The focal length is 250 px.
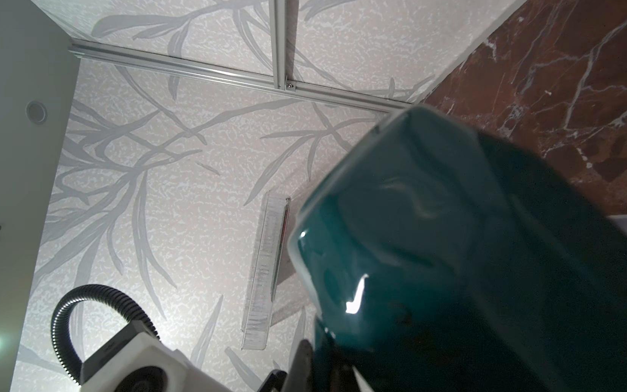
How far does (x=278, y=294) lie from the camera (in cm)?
71.4

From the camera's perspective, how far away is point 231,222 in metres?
0.720

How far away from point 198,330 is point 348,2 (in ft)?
2.623

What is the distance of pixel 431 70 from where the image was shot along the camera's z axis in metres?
0.632

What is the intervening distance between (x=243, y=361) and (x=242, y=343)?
15.3 centimetres

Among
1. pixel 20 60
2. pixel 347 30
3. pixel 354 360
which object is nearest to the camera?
pixel 354 360

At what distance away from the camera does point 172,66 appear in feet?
2.382

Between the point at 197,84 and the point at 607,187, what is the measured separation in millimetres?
856

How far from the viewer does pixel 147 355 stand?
0.381ft

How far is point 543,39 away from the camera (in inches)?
13.90

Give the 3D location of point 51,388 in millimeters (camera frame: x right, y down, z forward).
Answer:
(-655, 449, 634)

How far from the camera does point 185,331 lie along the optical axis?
678 mm

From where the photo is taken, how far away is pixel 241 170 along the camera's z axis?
0.739 m

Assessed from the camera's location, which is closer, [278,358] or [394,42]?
[394,42]

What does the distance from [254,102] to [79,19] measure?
0.423 m

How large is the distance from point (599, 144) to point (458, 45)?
376 mm

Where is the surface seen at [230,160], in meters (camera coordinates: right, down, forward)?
(-0.238, -0.092, 0.738)

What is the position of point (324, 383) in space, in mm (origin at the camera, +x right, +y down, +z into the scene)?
(3, 52, 74)

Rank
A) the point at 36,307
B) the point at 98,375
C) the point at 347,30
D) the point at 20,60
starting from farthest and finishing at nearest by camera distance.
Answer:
the point at 36,307 → the point at 20,60 → the point at 347,30 → the point at 98,375

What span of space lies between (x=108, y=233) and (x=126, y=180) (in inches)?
5.44

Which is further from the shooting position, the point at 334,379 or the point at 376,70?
the point at 376,70

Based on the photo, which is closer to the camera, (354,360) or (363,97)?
(354,360)

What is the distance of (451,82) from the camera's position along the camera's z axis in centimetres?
55.9
